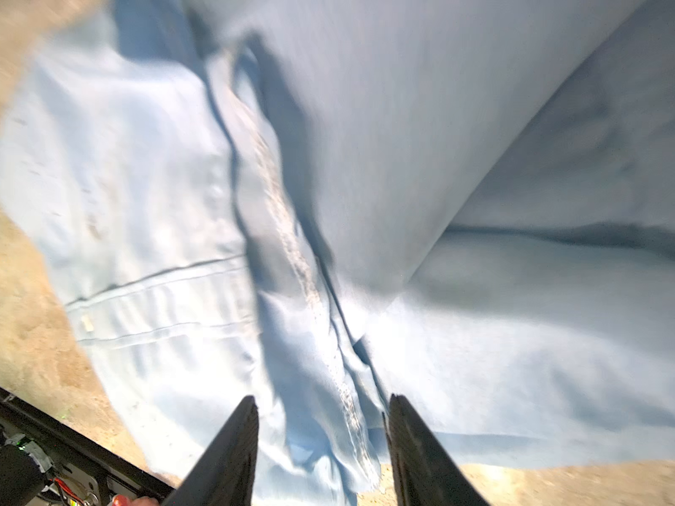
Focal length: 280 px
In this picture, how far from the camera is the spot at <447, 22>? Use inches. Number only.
3.7
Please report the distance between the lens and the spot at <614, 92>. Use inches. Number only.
3.9
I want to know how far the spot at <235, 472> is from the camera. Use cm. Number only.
7.0
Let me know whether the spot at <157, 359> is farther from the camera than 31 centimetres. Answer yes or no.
no
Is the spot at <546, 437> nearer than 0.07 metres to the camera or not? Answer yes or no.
no
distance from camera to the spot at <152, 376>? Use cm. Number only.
15.1
